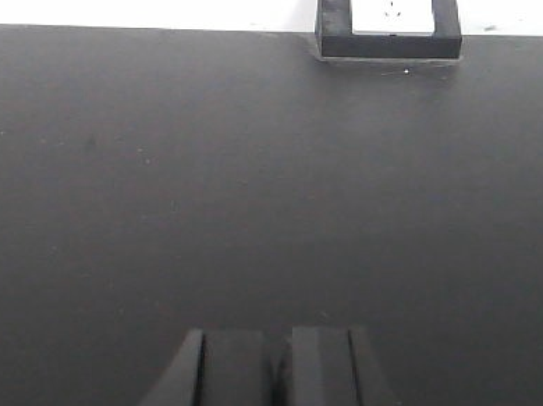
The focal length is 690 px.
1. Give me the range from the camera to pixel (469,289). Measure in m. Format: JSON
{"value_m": 0.383}
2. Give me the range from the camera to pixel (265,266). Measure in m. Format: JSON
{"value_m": 0.398}
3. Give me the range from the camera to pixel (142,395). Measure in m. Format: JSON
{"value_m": 0.311}
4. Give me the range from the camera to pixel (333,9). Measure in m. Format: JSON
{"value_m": 0.733}
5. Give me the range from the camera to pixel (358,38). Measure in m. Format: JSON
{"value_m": 0.714}
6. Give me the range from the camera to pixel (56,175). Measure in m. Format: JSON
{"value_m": 0.489}
